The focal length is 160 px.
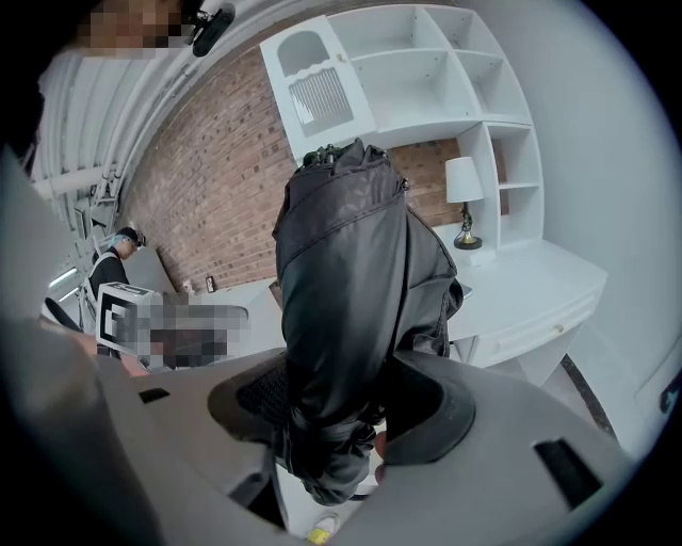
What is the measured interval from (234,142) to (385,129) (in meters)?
0.960

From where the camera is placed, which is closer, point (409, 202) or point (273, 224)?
point (409, 202)

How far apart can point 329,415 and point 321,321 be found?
6.6cm

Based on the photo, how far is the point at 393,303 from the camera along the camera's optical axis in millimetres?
82

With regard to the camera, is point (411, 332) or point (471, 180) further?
point (471, 180)

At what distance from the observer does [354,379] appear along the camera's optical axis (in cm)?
8.0

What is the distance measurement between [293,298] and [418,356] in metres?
0.075

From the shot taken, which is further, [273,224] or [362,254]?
[273,224]

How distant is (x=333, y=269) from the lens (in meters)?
0.076

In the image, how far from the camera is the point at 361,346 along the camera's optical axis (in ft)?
0.254

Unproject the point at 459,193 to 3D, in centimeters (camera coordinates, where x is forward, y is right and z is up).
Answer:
(51.2, 46.5, 30.3)

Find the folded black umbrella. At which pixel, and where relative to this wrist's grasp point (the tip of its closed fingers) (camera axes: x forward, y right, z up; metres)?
(346,268), offset (-0.031, 0.010, 0.054)

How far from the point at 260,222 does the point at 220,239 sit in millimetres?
445

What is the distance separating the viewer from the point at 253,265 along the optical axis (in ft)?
3.688

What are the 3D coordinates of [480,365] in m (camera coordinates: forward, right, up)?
(0.306, 0.363, -0.247)

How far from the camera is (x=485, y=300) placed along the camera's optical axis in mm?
328

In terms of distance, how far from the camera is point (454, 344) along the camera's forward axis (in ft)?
1.229

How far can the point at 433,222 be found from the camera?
2.613 feet
